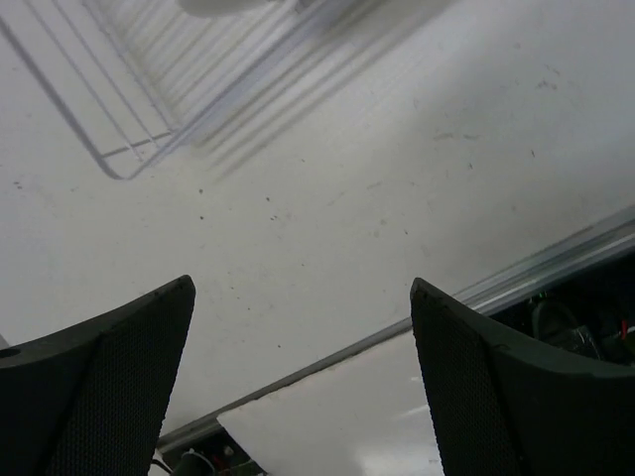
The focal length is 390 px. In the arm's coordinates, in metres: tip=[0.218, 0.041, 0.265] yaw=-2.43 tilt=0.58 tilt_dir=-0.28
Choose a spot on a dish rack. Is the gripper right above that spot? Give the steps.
Dish rack: pixel (144, 76)
Going straight down, the gripper lands at: (403, 161)
Offset right in the image ≈ -0.291 m
Offset up in the image ≈ 0.074 m
Image right, in the arm's axes = (cos(yaw), sin(yaw)) = (cos(-2.43), sin(-2.43)) = (-0.757, -0.653)
Image up, in the arm's axes = (-sin(yaw), cos(yaw)) = (0.653, -0.757)
Move = offset right × image right + offset up × image up = -0.291 × (-0.757, -0.653) + 0.074 × (0.653, -0.757) = (0.269, 0.134) m
Goal = tip + move = (0.218, 0.041) + (0.269, 0.134) = (0.487, 0.175) m
Length of the move = √(0.269² + 0.134²) = 0.301 m
Lined up (within 0.02 m)? 0.301 ≥ 0.02, so no
